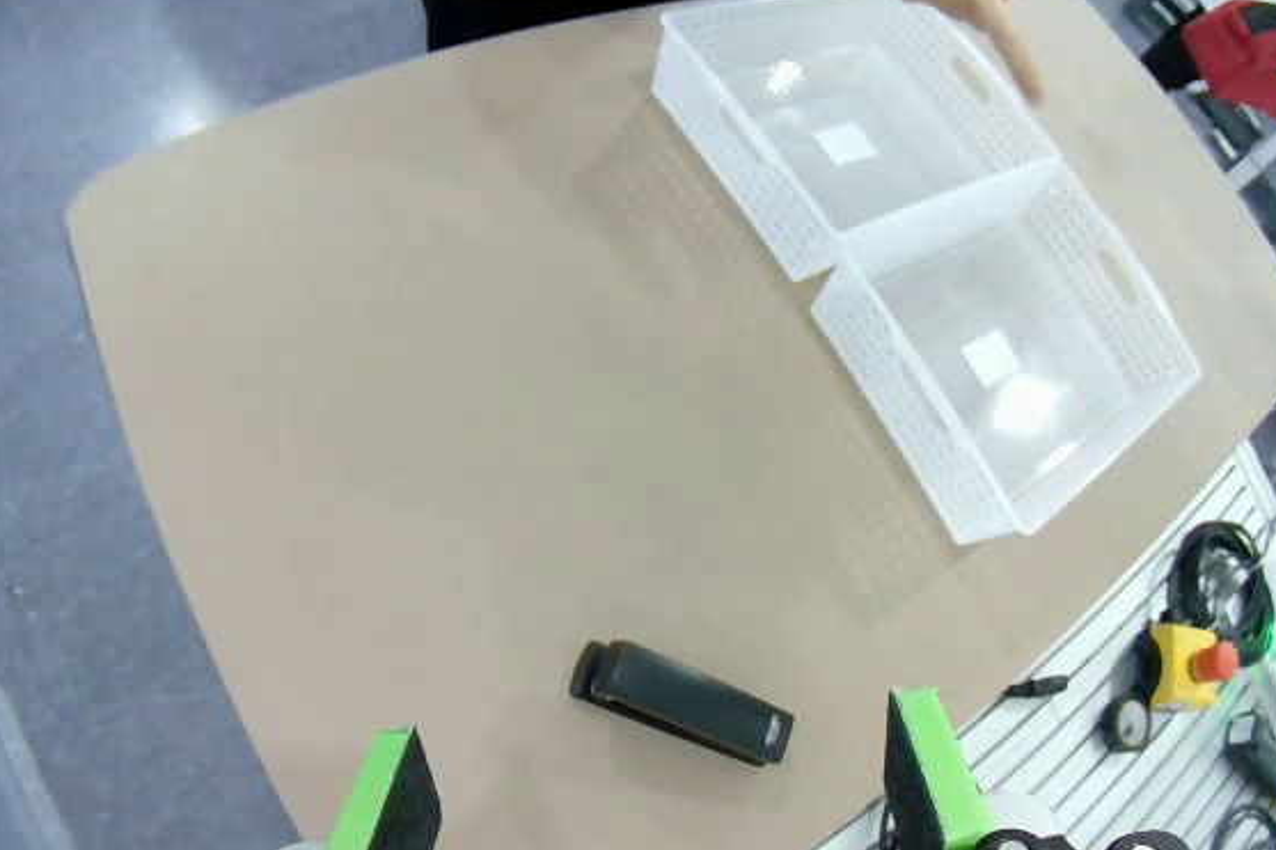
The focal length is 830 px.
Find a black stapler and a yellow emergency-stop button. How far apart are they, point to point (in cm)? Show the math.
Black stapler: at (676, 709), depth ≈ 41.0 cm
Yellow emergency-stop button: at (1185, 663), depth ≈ 63.3 cm
Difference in the image plane ≈ 53.4 cm
Depth difference = 63.3 - 41.0 = 22.3 cm
Total distance = √(difference in the image plane² + depth difference²) = √(53.4² + 22.3²) = 57.9 cm
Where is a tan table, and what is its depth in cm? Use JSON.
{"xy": [369, 370], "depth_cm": 47.9}
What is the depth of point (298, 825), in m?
0.398
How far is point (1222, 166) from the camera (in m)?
2.223
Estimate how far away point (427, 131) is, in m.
0.538
